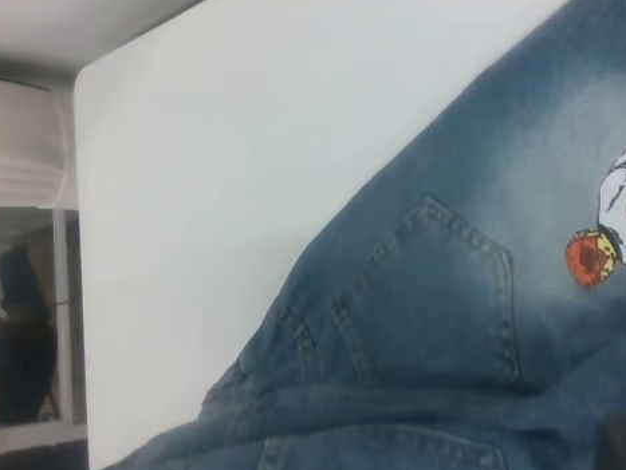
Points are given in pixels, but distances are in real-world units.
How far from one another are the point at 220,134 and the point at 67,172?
0.39m

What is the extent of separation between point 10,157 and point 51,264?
2.956 feet

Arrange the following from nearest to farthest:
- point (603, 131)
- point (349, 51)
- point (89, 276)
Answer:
point (603, 131) → point (349, 51) → point (89, 276)

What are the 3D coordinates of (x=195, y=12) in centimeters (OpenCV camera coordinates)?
(-9.6, -18.3, 68.1)

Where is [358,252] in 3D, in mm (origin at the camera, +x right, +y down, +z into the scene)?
(28, 11, 492)

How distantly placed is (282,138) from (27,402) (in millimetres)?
1338

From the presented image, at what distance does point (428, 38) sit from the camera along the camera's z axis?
48.9cm

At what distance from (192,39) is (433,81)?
274 millimetres

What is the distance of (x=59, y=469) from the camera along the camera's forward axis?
1743mm

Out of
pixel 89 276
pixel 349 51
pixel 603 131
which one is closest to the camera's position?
pixel 603 131

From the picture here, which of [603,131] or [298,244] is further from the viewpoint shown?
[298,244]

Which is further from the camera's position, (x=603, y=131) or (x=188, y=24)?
(x=188, y=24)

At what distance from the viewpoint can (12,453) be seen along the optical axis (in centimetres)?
167.8

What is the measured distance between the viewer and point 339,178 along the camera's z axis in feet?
1.79

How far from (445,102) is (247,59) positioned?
20.4 cm

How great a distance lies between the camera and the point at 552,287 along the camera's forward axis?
0.40 metres

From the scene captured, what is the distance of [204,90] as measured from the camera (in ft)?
2.21

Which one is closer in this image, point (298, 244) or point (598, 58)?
point (598, 58)

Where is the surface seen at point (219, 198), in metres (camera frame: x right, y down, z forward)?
(-0.075, -0.029, 0.659)

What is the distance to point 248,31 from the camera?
62.4 centimetres

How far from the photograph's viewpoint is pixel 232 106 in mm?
643

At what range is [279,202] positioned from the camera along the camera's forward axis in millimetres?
598

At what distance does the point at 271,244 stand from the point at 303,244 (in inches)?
1.51
